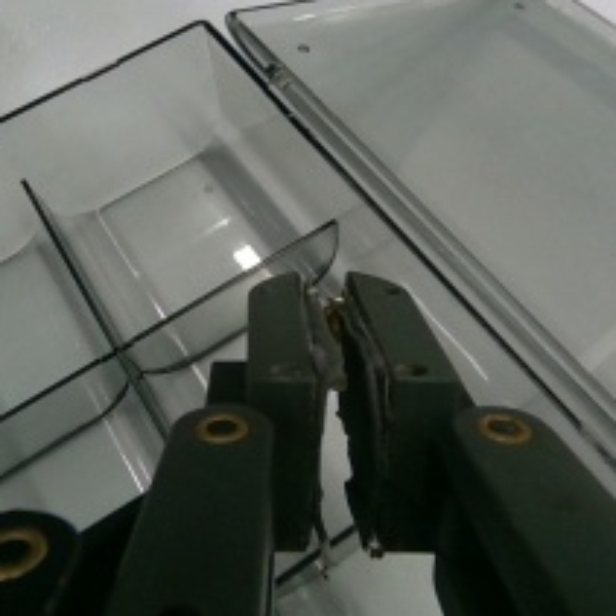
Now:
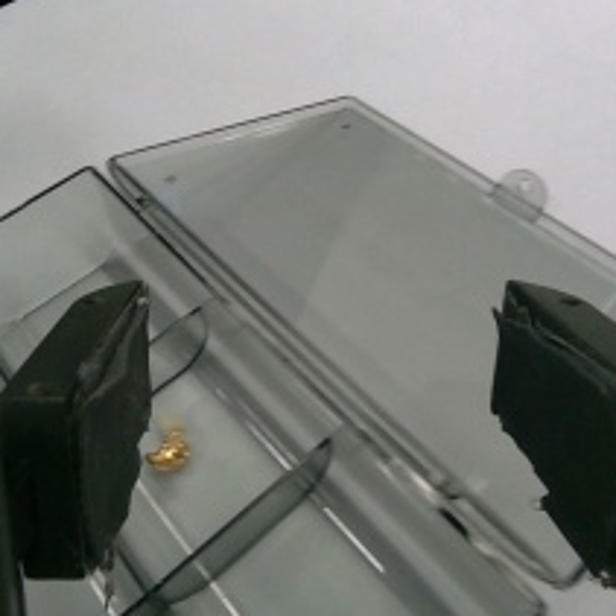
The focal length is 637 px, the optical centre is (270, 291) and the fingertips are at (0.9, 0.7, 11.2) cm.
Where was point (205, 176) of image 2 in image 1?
[345, 50]
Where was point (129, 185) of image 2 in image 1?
[256, 50]
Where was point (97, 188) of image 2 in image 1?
[210, 50]
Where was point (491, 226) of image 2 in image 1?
out of view
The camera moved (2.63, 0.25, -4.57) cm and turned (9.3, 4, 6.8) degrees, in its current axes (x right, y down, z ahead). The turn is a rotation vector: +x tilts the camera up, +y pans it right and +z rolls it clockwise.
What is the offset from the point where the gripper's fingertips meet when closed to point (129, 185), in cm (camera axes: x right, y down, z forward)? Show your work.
Match in image 1: (256, 50)
Lens distortion: small
Without the rotation = (256, 50) rotated by (-9.3, -4, -6.8) degrees = (192, 167)
Disparity in x = 192 - 129 = 63 px
Pixels from centre = 192 - 270 = -78 px
Depth = (focal length * move right - pixels from centre * move ahead) / disparity = (637 * 2.63 - (-78) * (-4.57)) / 63 = (1675.31 - 356.46) / 63 = 1318.85 / 63 = 20.9 cm
Right of the camera = (x - centre x) * depth / focal length = (129 - 270) * 20.9 / 637 = -4.6 cm
Down from the camera = (y - centre y) * depth / focal length = (185 - 291) * 20.9 / 637 = -3.5 cm
From the fingertips = (right, down, depth) - fingertips = (-4.6, -3.5, 20.9) - (0.9, 0.7, 11.2) = (-5.5, -4.2, 9.7) cm
Between the fingers? no
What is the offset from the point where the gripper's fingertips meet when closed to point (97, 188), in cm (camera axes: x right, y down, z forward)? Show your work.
Match in image 1: (210, 50)
Lens distortion: small
Without the rotation = (210, 50) rotated by (-9.3, -4, -6.8) degrees = (147, 171)
Disparity in x = 147 - 97 = 50 px
Pixels from centre = 147 - 270 = -123 px
Depth = (focal length * move right - pixels from centre * move ahead) / disparity = (637 * 2.63 - (-123) * (-4.57)) / 50 = (1675.31 - 562.11) / 50 = 1113.2 / 50 = 22.3 cm
Right of the camera = (x - centre x) * depth / focal length = (97 - 270) * 22.3 / 637 = -6.1 cm
Down from the camera = (y - centre y) * depth / focal length = (188 - 291) * 22.3 / 637 = -3.6 cm
From the fingertips = (right, down, depth) - fingertips = (-6.1, -3.6, 22.3) - (0.9, 0.7, 11.2) = (-7.0, -4.3, 11.1) cm
Between the fingers? no
